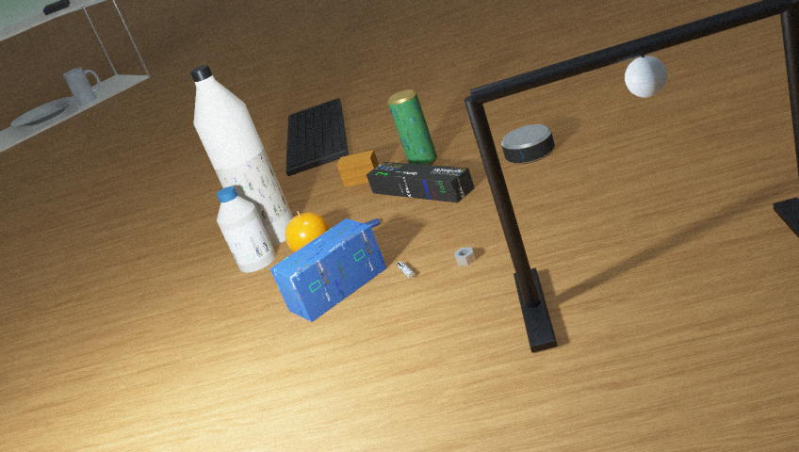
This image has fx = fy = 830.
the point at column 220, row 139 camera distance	1.32 metres
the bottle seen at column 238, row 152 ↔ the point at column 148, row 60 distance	2.12 metres
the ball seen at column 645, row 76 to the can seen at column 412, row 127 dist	0.65 metres
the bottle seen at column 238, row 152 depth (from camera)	1.33 metres
